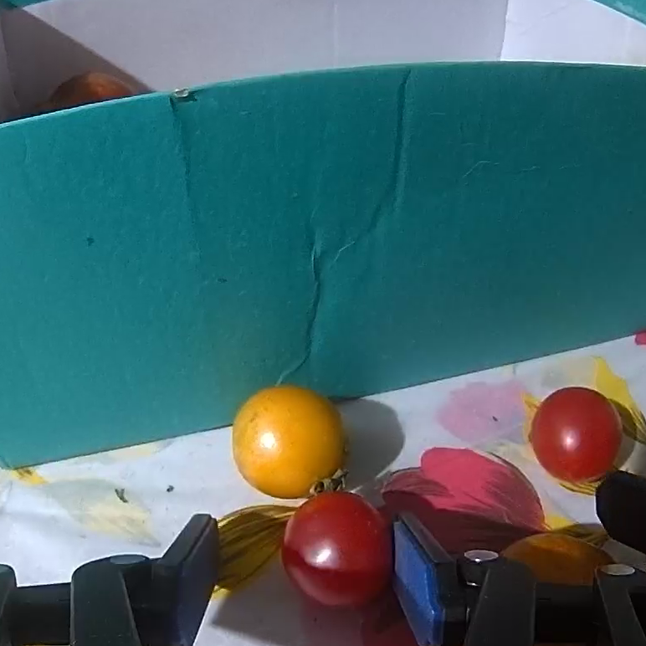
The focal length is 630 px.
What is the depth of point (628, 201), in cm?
16.5
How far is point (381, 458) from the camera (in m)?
0.188
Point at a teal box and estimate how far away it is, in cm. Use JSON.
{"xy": [383, 165], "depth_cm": 13.7}
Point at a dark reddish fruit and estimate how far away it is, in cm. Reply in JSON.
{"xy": [337, 539], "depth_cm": 14.0}
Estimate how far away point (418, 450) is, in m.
0.189
